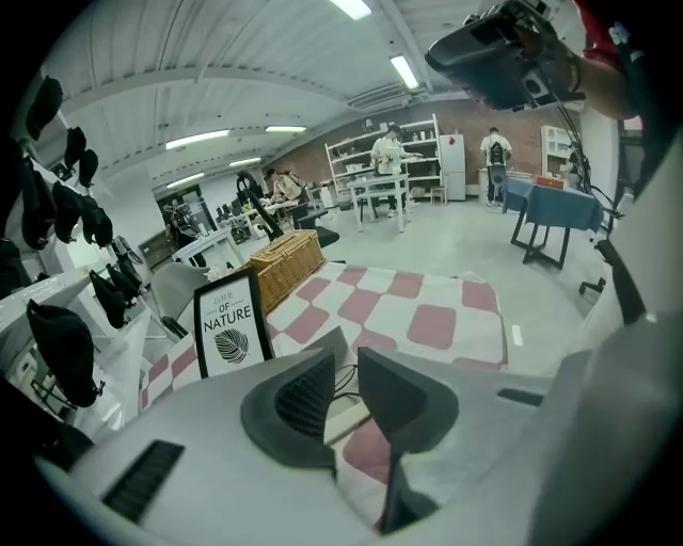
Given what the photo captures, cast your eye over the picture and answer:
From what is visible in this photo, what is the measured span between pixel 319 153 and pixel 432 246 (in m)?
4.653

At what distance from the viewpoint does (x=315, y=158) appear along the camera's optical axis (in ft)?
14.793

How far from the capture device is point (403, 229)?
7.575 feet

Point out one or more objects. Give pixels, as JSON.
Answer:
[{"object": "glasses", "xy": [344, 376]}]

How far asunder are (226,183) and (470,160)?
24.931 feet

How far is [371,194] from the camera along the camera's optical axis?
7.235 ft

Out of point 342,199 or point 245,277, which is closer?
point 245,277

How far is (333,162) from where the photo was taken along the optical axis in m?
4.196

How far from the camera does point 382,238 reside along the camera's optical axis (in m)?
2.201

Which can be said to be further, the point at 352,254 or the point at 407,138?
the point at 407,138

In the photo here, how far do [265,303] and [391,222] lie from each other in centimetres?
272.7

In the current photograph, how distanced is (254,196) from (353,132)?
14.122 feet

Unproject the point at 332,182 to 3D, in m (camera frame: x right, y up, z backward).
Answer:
(-0.352, 2.777, -4.695)

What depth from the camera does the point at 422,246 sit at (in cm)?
178.6

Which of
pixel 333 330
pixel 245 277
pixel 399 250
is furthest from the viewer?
pixel 399 250

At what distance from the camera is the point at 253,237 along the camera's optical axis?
4035 millimetres

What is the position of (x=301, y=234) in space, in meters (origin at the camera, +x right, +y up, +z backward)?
(-0.125, 0.110, -0.464)

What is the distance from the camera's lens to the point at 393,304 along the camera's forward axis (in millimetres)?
291
